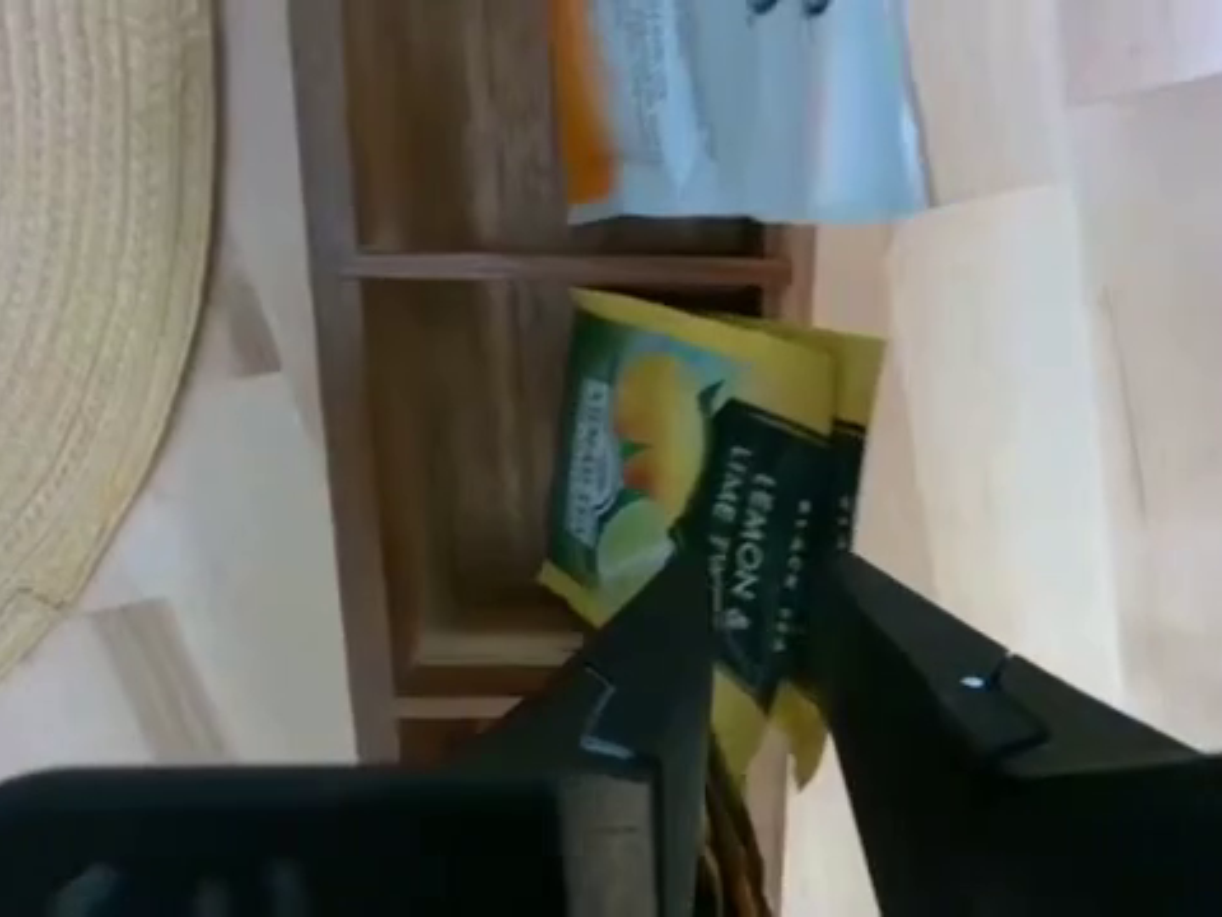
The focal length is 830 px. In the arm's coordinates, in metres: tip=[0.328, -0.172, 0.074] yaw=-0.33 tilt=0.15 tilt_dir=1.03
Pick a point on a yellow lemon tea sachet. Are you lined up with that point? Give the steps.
Yellow lemon tea sachet: at (696, 396)
Where the gripper would land: (771, 568)
Error right in the picture ~ -0.010 m
Error up in the picture ~ 0.023 m
Picture right, in the arm's axes = (cos(yaw), sin(yaw)) = (cos(-0.33), sin(-0.33)) = (0.946, -0.324)
Picture up, in the arm's axes = (-sin(yaw), cos(yaw)) = (0.324, 0.946)
Move = error right * picture right + error up * picture up = -0.010 * (0.946, -0.324) + 0.023 * (0.324, 0.946) = (-0.002, 0.025) m
Goal = tip + move = (0.328, -0.172) + (-0.002, 0.025) = (0.326, -0.147) m
Length of the move = sqrt((-0.002)**2 + 0.025**2) = 0.025 m
Lined up (within 0.02 m)? 0.025 >= 0.02, so no
